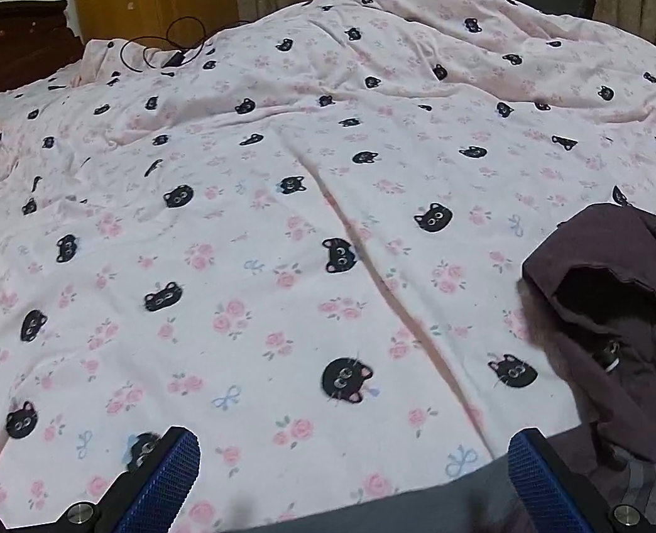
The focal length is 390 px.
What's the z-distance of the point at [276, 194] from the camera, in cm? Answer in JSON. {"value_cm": 37}
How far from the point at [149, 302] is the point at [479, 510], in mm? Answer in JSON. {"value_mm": 258}
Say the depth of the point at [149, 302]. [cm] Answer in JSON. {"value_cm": 27}
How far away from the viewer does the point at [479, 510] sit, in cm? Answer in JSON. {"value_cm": 14}
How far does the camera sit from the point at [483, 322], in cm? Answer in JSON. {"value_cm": 23}
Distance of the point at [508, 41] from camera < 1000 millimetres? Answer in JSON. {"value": true}
